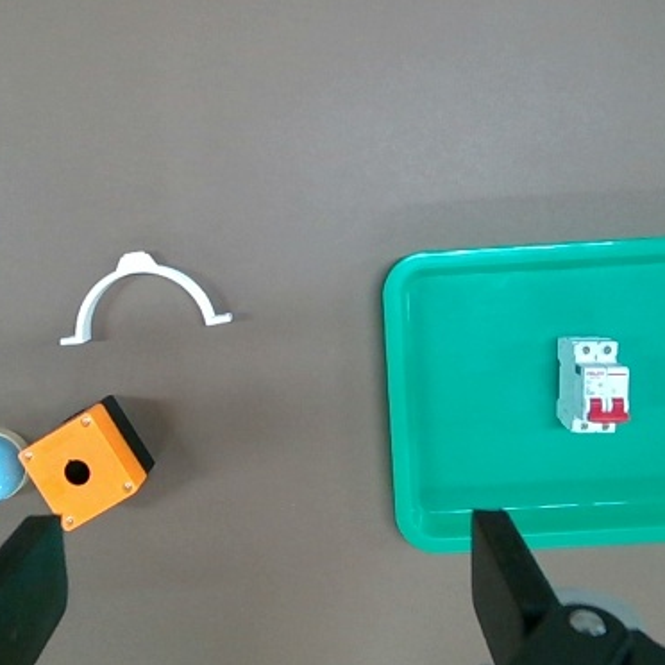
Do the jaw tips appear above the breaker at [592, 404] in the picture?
no
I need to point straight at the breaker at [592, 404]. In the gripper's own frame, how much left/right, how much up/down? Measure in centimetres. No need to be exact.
right by 23 cm, down by 9 cm
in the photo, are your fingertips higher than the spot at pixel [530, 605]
yes
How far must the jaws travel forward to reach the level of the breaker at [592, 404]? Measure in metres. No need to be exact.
0.37 m
